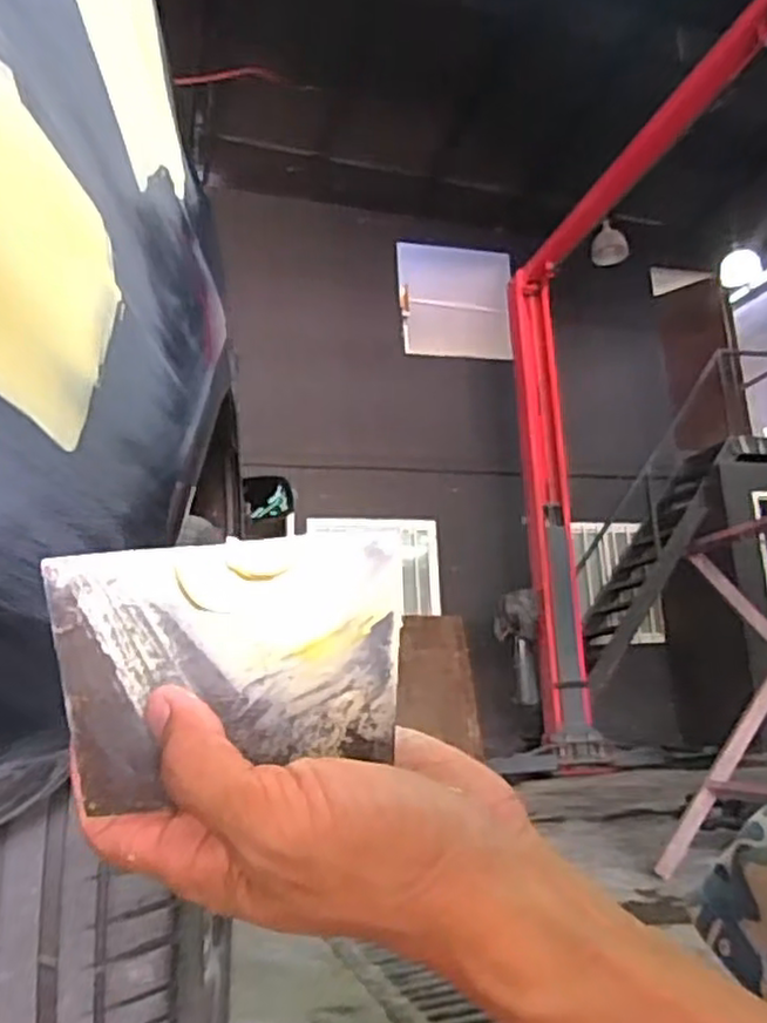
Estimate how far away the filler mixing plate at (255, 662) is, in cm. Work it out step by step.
Opposite edges: (58, 670), (398, 670)
True span ≈ 11.1 cm
Apparent span = 398 − 58 = 340 px
Focal length ≈ 790 px
Distance from the camera = focal length × true span / apparent span = 790 × 11.1 / 340 = 25.8 cm
